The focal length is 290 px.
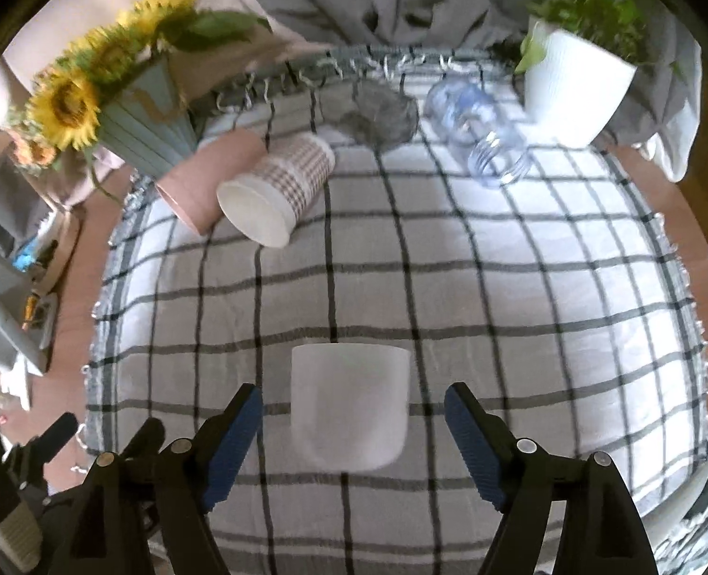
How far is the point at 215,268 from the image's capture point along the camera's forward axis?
0.246 m

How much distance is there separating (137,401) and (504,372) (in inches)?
12.49

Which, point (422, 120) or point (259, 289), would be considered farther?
point (422, 120)

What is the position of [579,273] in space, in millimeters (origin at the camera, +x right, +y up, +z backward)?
(197, 17, -198)

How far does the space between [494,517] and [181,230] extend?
0.391m

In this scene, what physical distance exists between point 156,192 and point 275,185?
0.857 ft

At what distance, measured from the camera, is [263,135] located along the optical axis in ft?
1.075

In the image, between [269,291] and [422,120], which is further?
[422,120]

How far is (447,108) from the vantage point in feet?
0.745

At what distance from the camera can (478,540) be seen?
0.129 m

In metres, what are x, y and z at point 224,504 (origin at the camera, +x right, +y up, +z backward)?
(-0.101, -0.165, -0.161)

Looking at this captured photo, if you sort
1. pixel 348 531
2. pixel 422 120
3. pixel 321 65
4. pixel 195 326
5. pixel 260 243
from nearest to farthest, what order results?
pixel 348 531 < pixel 195 326 < pixel 260 243 < pixel 422 120 < pixel 321 65

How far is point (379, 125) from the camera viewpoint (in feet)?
0.806

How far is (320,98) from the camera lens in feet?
1.123

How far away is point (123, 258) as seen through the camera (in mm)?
282

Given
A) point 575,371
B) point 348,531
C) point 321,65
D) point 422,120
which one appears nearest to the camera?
point 348,531

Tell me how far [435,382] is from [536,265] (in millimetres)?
130

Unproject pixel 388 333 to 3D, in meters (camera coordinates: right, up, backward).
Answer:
(0.024, -0.032, -0.202)

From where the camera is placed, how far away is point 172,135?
294mm

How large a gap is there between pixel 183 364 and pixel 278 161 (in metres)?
0.187

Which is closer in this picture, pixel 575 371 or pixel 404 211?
pixel 575 371

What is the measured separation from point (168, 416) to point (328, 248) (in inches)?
7.98

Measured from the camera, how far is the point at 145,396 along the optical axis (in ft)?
0.673
